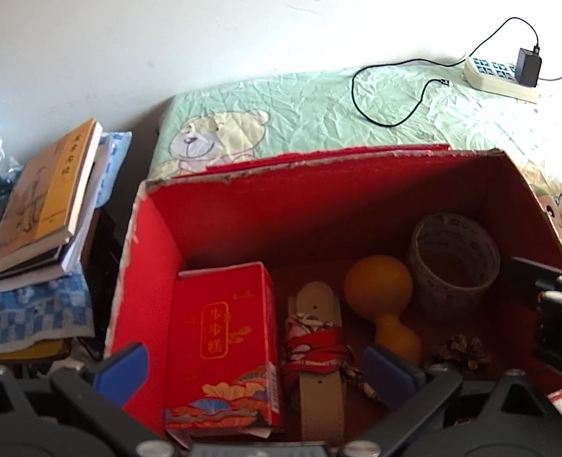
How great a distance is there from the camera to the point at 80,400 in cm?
6.6

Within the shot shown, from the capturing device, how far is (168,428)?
0.700 ft

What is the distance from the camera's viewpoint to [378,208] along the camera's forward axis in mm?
292

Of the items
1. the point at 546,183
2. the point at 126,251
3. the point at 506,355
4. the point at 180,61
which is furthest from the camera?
the point at 180,61

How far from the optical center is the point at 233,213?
0.937ft

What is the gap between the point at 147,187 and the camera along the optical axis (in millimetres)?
252

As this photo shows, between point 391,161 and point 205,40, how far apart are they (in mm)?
472

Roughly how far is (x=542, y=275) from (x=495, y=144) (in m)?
0.437

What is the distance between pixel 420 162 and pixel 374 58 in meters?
0.468

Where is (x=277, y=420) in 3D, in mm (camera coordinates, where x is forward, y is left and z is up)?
(216, 1, -130)

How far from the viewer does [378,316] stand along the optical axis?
0.270 m

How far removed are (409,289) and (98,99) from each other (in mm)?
648

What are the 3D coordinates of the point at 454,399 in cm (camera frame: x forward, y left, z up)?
(7.8, -4.7, -4.4)

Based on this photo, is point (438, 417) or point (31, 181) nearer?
point (438, 417)

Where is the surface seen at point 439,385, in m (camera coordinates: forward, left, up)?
(0.081, -0.043, -0.041)

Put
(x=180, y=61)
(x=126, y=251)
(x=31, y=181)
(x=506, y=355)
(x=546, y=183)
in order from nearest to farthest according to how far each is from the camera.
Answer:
(x=126, y=251) < (x=506, y=355) < (x=546, y=183) < (x=31, y=181) < (x=180, y=61)

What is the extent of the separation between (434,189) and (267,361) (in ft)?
0.632

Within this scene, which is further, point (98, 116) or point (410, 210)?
point (98, 116)

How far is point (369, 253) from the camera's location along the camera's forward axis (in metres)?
0.338

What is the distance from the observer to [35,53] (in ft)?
1.614

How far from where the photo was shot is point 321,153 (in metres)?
0.255

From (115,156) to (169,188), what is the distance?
1.201 feet

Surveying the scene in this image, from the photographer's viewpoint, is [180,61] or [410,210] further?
[180,61]
